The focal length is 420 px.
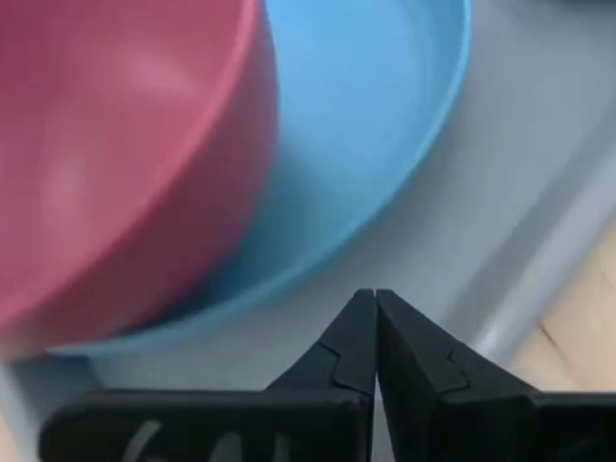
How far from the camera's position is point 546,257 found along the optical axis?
0.117 metres

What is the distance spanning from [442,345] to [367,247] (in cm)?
8.0

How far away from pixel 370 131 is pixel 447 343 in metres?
0.119

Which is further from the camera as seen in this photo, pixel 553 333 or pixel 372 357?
pixel 553 333

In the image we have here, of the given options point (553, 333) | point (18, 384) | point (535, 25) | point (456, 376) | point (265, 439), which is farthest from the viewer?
point (535, 25)

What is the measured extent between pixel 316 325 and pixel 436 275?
0.045m

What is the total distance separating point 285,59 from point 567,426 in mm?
201

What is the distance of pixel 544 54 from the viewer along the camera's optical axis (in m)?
0.168

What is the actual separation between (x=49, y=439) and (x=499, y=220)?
135 mm

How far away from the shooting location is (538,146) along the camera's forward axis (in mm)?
149

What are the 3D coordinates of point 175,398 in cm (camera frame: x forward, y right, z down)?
(3.6, -1.1, 1.4)

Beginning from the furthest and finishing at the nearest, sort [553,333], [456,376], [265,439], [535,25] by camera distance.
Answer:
[535,25] > [553,333] > [456,376] > [265,439]

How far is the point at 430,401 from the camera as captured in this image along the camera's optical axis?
60 mm

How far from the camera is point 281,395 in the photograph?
0.035 m

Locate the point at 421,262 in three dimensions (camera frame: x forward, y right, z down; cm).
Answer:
(14.0, 3.9, 1.1)

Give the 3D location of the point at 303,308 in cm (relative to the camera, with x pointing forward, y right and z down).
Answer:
(14.8, -0.1, 2.8)

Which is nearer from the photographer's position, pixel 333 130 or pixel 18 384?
pixel 18 384

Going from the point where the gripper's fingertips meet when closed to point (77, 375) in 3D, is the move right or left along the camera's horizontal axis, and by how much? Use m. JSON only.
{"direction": "left", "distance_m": 0.103}

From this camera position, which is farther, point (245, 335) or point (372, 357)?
point (245, 335)

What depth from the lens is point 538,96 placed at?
0.159 metres

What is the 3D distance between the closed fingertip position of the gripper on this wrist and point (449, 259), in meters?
0.043

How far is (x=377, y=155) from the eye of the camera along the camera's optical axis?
167 millimetres

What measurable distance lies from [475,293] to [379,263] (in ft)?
0.109

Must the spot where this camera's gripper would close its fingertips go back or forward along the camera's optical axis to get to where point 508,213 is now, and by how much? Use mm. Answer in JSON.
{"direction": "forward", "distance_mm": 29}

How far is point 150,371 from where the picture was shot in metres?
0.155

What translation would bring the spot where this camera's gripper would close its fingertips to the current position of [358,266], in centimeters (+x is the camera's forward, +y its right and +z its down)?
(4.0, 0.1, -0.7)

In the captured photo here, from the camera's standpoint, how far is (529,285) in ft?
0.377
